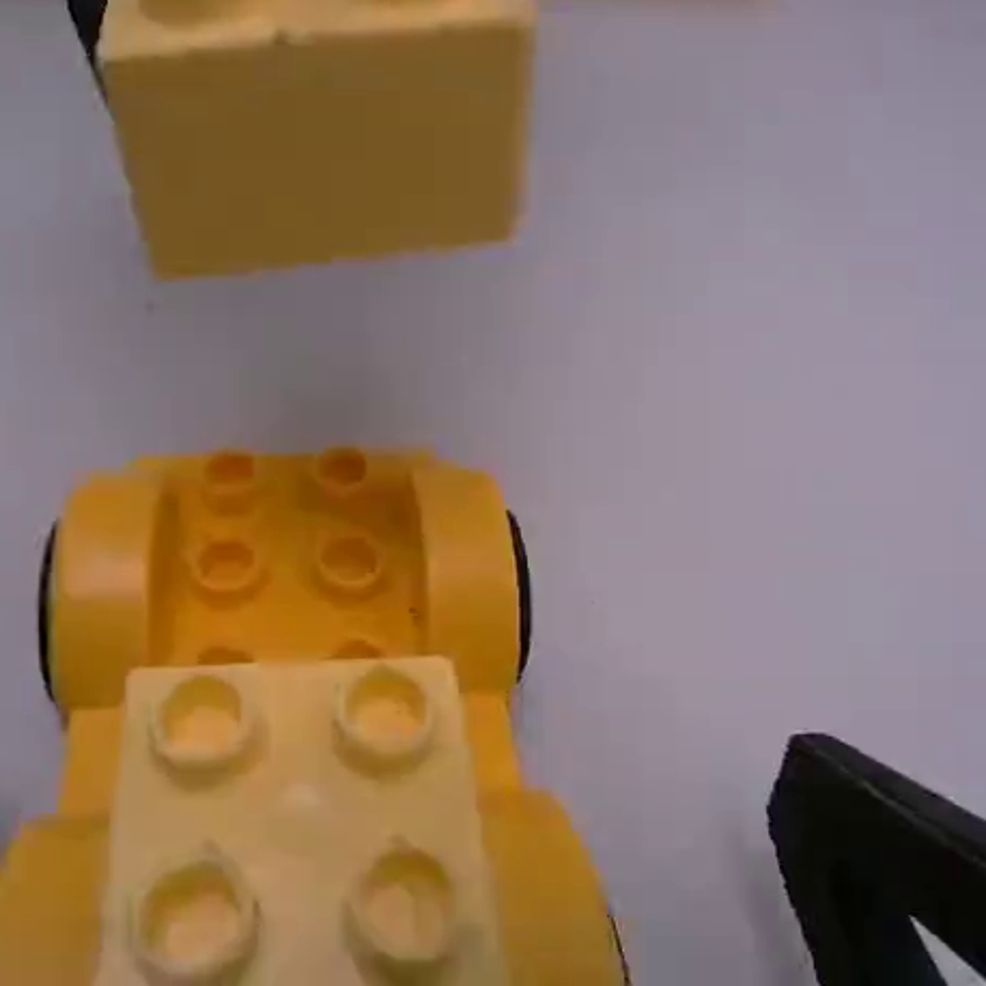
Prompt: Measured from the gripper's fingertips, which is farther: the paler yellow block at (315,104) or the pale yellow block at (296,823)?
Response: paler yellow block

Prompt: If the paler yellow block at (315,104) is the reference, is the yellow toy car farther from the camera or closer?
Response: farther

Prompt: Does the distance between the yellow toy car and the gripper's forward line exceed 1.3 inches? Write 1 for yes and 0 for no.
Response: 0

